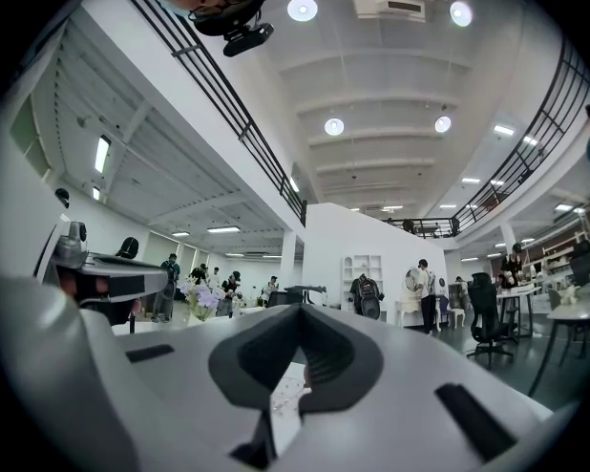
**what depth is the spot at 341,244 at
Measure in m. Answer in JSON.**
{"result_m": 4.08}

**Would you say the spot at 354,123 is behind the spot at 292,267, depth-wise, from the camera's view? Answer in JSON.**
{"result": true}

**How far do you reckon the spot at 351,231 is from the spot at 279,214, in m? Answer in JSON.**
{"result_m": 2.31}

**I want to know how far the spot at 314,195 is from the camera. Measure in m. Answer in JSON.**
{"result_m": 6.60}

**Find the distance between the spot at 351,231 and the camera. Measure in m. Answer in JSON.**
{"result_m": 4.10}

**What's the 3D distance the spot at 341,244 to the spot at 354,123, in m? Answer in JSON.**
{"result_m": 4.61}

